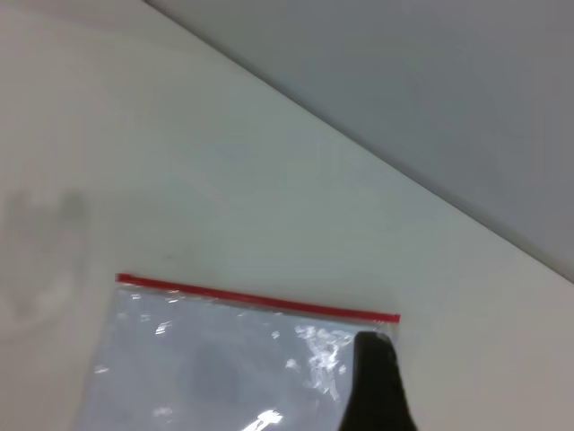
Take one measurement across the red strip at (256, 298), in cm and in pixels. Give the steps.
True size ≈ 32.5 cm
Endpoints: (116, 278), (399, 320)
Apparent size = √((399 - 116)² + (320 - 278)²) = 286 px
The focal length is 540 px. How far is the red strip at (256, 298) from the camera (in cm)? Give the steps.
Distance = focal length × true size / apparent size = 540 × 32.5 / 286 = 61.4 cm
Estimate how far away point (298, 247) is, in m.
0.632
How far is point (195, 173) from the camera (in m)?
0.685
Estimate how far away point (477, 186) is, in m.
0.585
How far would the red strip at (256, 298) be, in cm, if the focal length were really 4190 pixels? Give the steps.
Distance = focal length × true size / apparent size = 4190 × 32.5 / 286 = 476.1 cm
